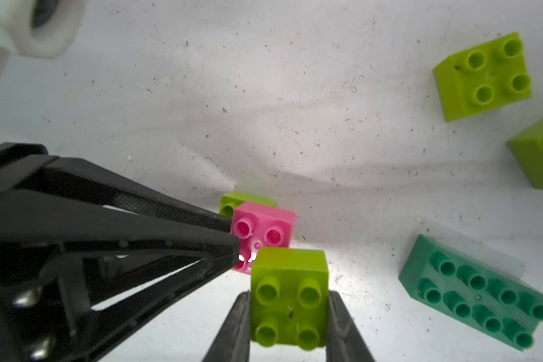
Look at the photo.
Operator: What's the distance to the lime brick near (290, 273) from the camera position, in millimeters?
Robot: 88
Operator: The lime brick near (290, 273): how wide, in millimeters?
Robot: 30
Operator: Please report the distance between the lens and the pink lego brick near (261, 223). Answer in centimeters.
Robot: 11.3
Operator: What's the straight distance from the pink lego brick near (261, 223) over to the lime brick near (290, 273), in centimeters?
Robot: 3.2
